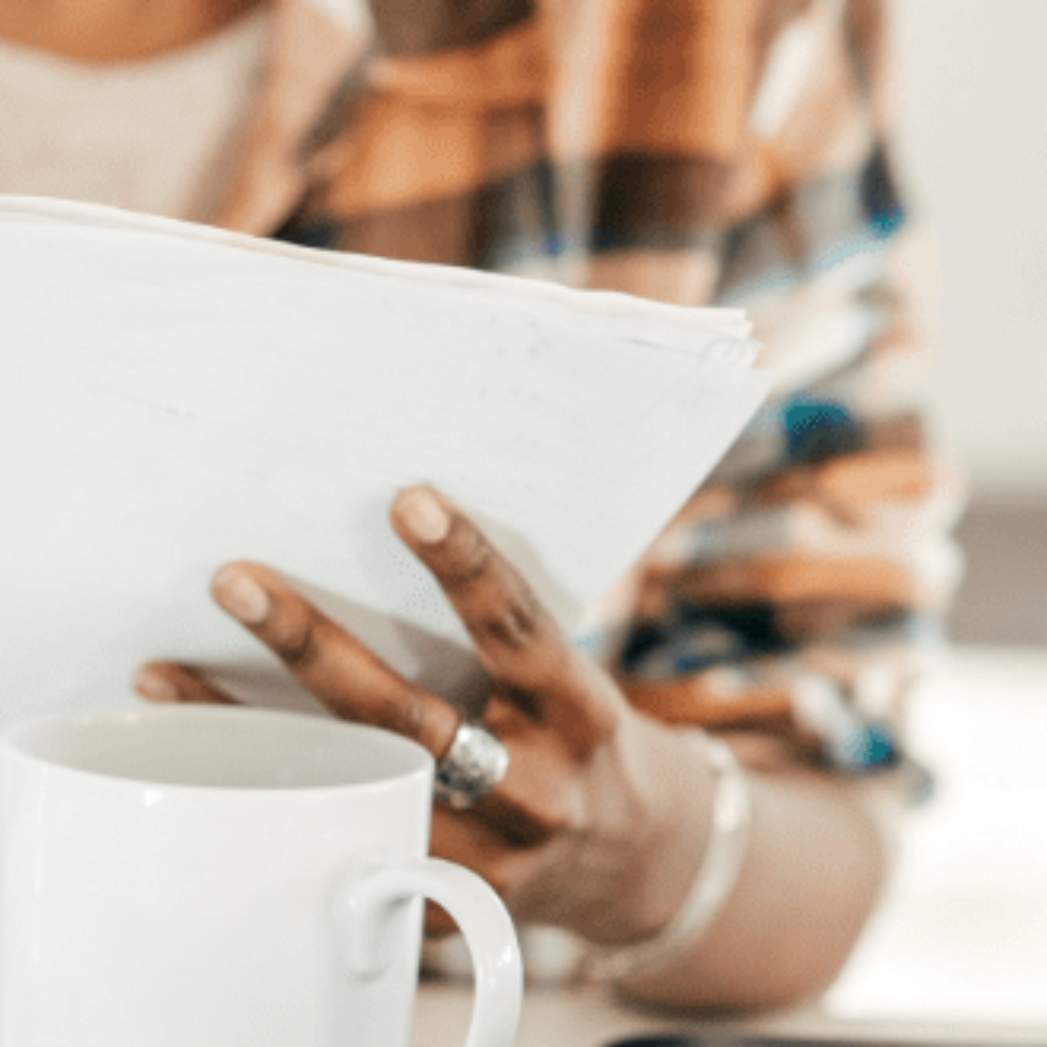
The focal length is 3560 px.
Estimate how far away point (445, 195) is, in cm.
107.3
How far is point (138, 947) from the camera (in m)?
0.645
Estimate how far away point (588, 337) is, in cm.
66.3
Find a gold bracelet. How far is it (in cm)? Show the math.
Position in the image: (705, 877)
Edges: (623, 978), (744, 766)
Size in pixels = √((744 − 623)² + (978 − 766)²) = 244 px
Physical size ≈ 6.0 cm
Depth = focal length × physical size ÷ size in pixels = 3560 × 6.0 ÷ 244 = 87.5 cm
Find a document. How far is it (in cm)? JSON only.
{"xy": [49, 493], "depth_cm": 69.5}
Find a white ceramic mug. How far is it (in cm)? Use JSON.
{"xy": [217, 997], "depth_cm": 64.6}
